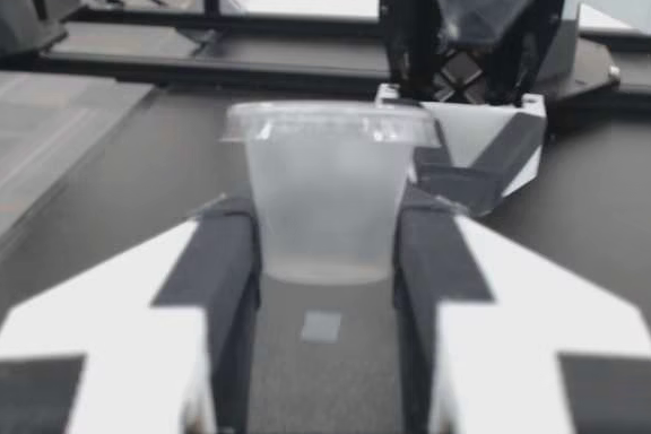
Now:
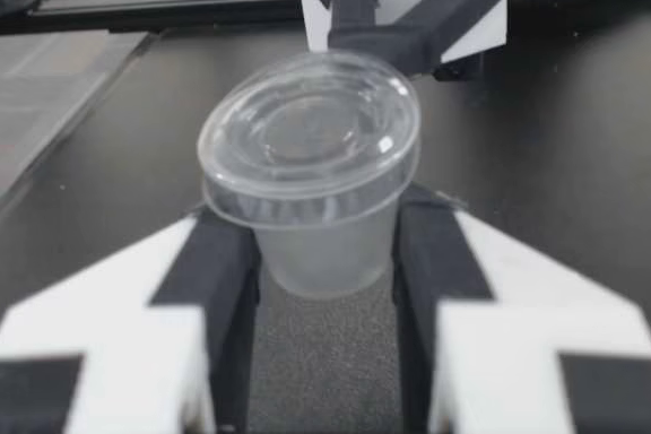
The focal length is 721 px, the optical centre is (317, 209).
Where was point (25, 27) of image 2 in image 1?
[35, 67]
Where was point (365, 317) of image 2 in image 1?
[344, 381]
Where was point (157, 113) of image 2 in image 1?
[159, 166]
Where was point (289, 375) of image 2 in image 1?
[272, 429]
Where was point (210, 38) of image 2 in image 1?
[213, 99]
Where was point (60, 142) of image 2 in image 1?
[64, 183]
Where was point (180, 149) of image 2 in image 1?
[179, 203]
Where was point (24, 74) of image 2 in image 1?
[8, 100]
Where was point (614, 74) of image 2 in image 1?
[584, 177]
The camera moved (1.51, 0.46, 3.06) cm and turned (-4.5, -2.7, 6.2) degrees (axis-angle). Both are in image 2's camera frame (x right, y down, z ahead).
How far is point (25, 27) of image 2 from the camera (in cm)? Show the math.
In image 1: (35, 67)
Lens distortion: small
Corrected for the turn = (35, 67) rotated by (4.5, 2.7, -6.2) degrees = (52, 40)
Shift in x = 52 - 25 = 27 px
Pixels from centre = 52 - 317 = -265 px
Depth = (focal length · move right - pixels from centre · move ahead) / shift = (721 · 1.51 - (-265) · 3.06) / 27 = (1088.71 - (-810.9)) / 27 = 1899.61 / 27 = 70.4 cm
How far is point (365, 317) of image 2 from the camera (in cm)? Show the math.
In image 1: (344, 381)
Lens distortion: small
Corrected for the turn = (344, 381) rotated by (4.5, 2.7, -6.2) degrees = (393, 317)
Shift in x = 393 - 365 = 28 px
Pixels from centre = 393 - 317 = 76 px
Depth = (focal length · move right - pixels from centre · move ahead) / shift = (721 · 1.51 - 76 · 3.06) / 28 = (1088.71 - 232.56) / 28 = 856.15 / 28 = 30.6 cm
